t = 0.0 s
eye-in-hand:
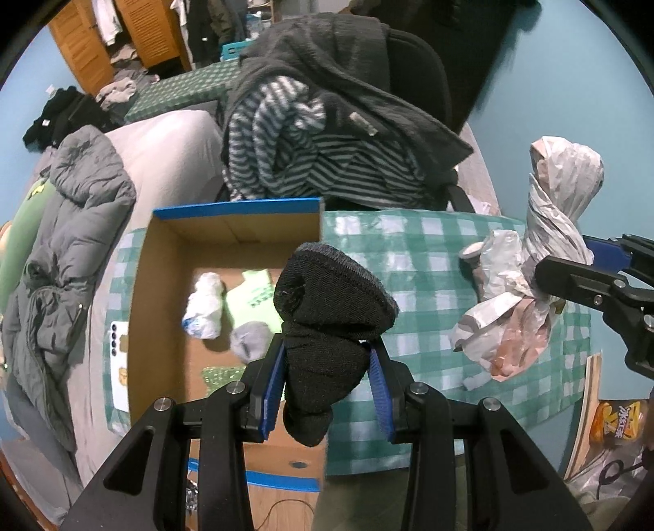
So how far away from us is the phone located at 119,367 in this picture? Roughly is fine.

30 centimetres

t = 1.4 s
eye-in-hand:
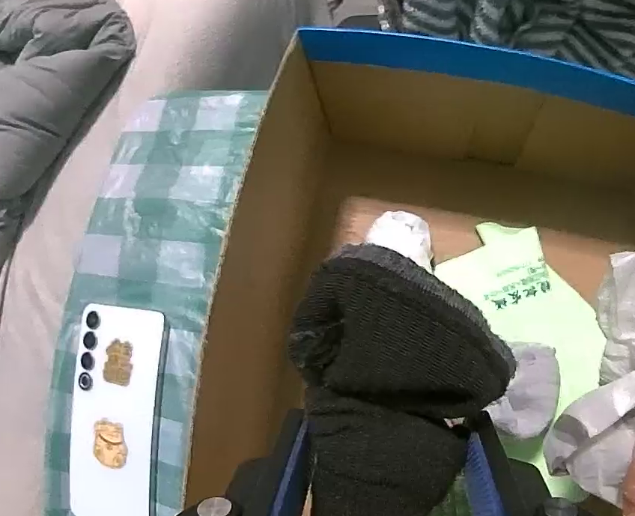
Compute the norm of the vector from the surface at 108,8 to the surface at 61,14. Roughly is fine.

11 centimetres

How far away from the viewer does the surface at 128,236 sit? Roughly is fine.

32 centimetres

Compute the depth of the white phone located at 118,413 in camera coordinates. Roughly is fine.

28 centimetres

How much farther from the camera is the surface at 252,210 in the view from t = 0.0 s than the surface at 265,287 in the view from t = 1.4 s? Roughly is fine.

5 centimetres

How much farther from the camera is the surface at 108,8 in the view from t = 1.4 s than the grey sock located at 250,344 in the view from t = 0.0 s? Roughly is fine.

43 centimetres

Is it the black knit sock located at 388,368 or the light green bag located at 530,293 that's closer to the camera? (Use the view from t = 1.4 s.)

The black knit sock

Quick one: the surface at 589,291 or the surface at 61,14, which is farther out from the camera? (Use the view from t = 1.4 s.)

The surface at 61,14

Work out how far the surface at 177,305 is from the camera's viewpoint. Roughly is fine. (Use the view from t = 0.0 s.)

33 centimetres

